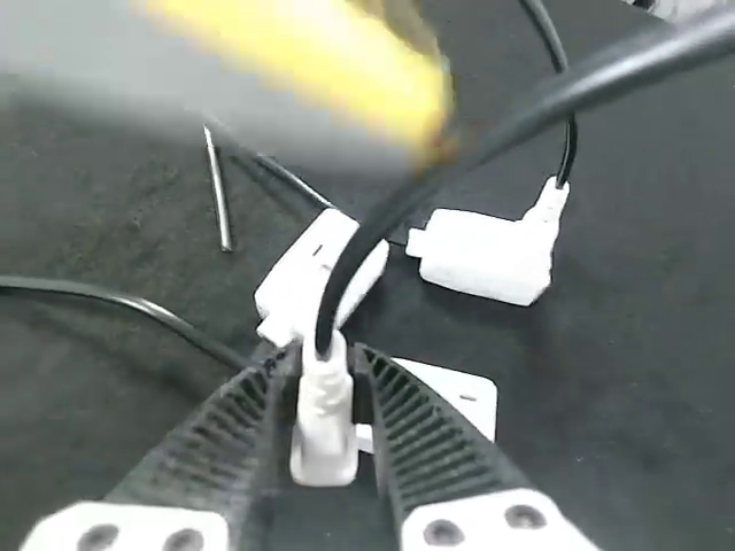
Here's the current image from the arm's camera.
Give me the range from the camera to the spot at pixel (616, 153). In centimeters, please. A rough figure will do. That's 26 cm.
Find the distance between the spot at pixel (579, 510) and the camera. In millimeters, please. I'd say 174 mm.
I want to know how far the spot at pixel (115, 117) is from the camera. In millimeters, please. Looks like 230 mm.
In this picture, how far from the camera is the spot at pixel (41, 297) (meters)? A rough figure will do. I'd say 0.19 m.
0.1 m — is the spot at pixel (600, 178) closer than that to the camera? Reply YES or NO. NO
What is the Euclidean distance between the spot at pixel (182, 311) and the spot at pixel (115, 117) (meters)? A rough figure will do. Estimated: 0.10 m.
